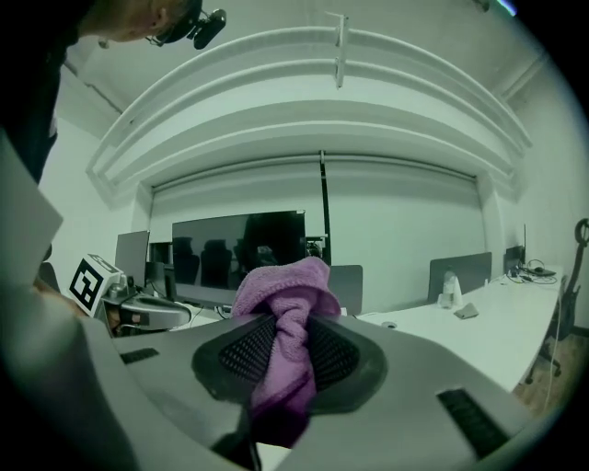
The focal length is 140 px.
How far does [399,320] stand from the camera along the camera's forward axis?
47.1cm

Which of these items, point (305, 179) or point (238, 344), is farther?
point (305, 179)

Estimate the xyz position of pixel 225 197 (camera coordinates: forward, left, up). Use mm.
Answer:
(954, 522, 314)

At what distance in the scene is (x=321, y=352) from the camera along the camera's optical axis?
0.078m

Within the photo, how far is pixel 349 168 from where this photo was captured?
2.950 ft

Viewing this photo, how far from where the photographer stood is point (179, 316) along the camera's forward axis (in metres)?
0.159

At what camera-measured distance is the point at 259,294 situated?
0.096 meters

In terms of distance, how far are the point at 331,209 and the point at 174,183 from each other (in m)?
1.383

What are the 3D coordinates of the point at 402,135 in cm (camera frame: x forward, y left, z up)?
(68.4, -74.3, 71.6)

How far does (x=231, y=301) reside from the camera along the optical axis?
1.579 feet

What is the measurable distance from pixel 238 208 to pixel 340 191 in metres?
0.715

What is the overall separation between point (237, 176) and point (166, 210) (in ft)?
2.594

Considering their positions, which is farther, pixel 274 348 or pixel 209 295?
pixel 209 295

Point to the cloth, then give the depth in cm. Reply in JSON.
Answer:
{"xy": [282, 295], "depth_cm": 9.8}

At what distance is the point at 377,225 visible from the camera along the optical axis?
0.851 meters

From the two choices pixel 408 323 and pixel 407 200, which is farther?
pixel 407 200

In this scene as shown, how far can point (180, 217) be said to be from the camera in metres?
0.981

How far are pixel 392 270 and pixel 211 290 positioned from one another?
1.047 meters
